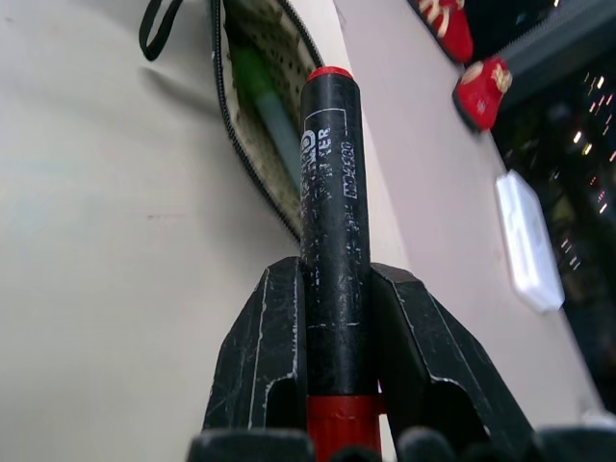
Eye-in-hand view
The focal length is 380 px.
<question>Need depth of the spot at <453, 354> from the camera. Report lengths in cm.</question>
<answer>6.3</answer>
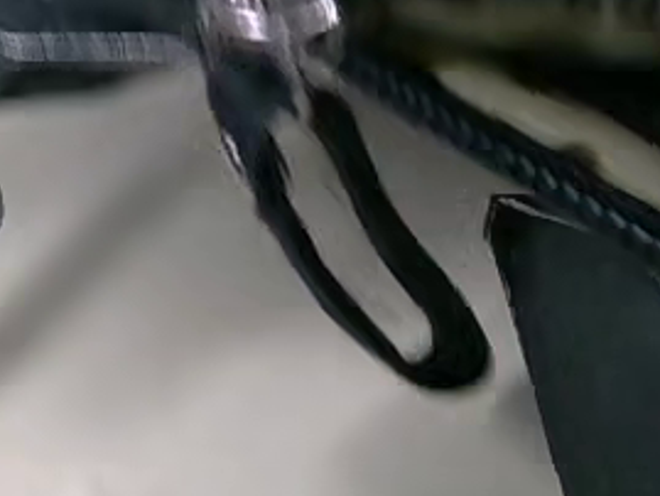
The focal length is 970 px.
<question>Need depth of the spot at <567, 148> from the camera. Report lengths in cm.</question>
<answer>8.9</answer>
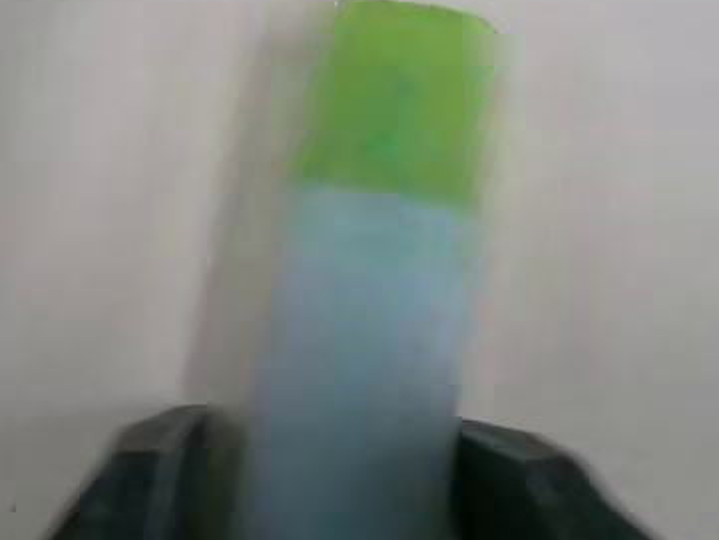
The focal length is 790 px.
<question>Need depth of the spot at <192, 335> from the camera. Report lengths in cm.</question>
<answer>10.6</answer>
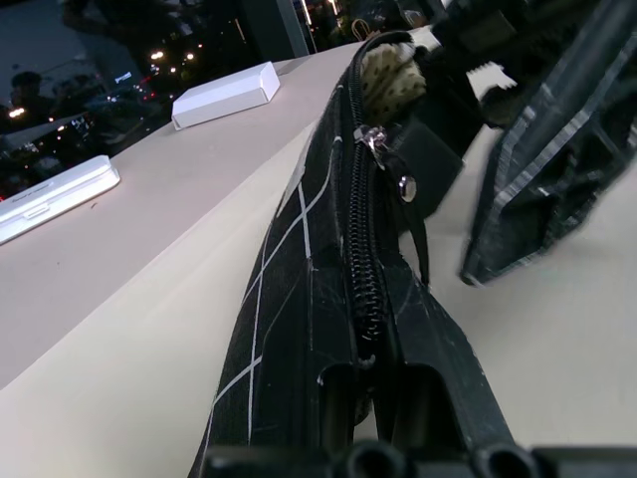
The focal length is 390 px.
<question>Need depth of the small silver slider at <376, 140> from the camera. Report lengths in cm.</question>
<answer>10.4</answer>
